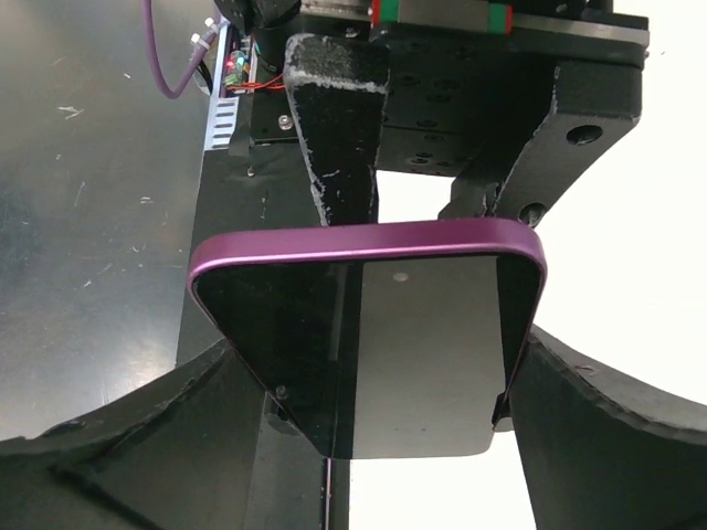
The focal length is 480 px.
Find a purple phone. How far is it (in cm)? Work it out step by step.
Pixel: (370, 315)
Edge pixels: (236, 349), (526, 333)
Apparent size = √((526 − 236)² + (349 − 333)²) = 290 px
Real size ≈ 6.7 cm
Depth = focal length × real size / apparent size = 480 × 6.7 / 290 = 11.1 cm
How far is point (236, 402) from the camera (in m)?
0.117
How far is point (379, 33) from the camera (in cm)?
10.0
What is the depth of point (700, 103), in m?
0.395
